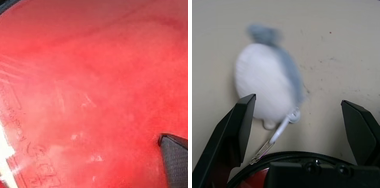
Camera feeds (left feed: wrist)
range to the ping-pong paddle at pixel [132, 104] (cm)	14
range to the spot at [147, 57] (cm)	15
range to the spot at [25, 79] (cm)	14
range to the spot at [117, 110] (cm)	14
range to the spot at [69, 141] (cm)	13
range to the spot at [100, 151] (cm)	13
